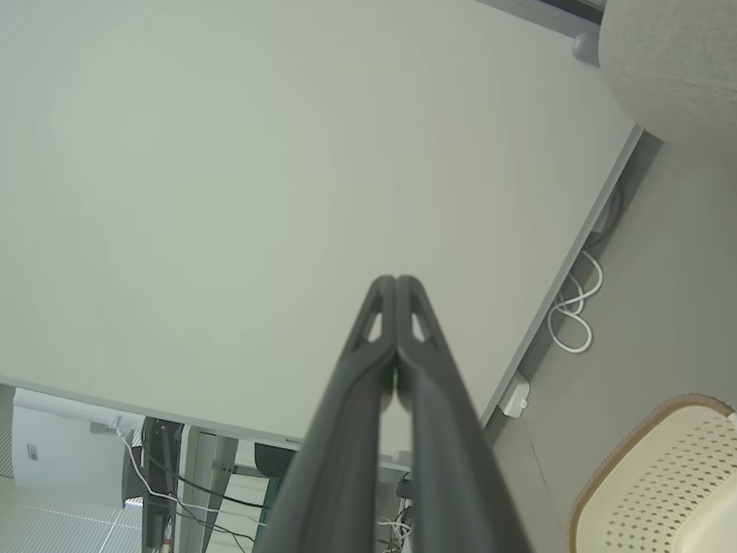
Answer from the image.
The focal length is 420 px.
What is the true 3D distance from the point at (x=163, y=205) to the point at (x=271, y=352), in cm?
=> 36.5
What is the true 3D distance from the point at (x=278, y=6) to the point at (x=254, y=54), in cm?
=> 7.8
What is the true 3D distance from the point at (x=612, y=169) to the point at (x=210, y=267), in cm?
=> 77.5
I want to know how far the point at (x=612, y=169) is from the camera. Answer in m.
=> 0.712
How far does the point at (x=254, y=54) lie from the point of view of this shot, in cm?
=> 64.1
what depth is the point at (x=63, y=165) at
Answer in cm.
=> 72.6
